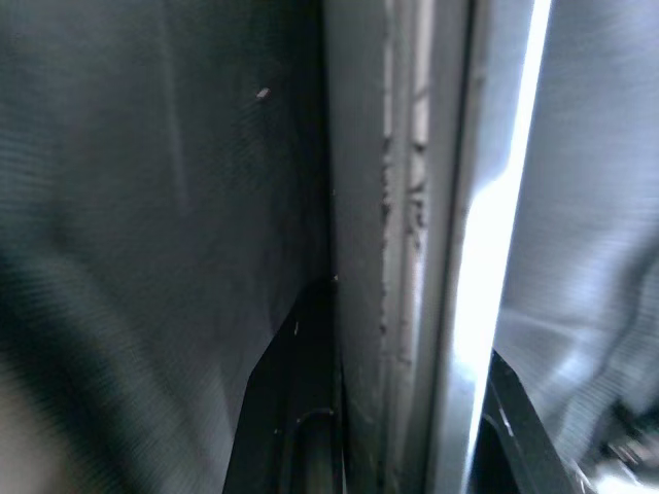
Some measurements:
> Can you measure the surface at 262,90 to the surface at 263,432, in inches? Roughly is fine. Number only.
2
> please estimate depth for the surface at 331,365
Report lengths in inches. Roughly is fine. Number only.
3
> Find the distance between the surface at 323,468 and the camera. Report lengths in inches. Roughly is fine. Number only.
2
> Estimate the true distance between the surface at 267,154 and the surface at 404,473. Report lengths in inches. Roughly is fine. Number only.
2
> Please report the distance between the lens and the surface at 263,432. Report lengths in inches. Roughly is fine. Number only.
2
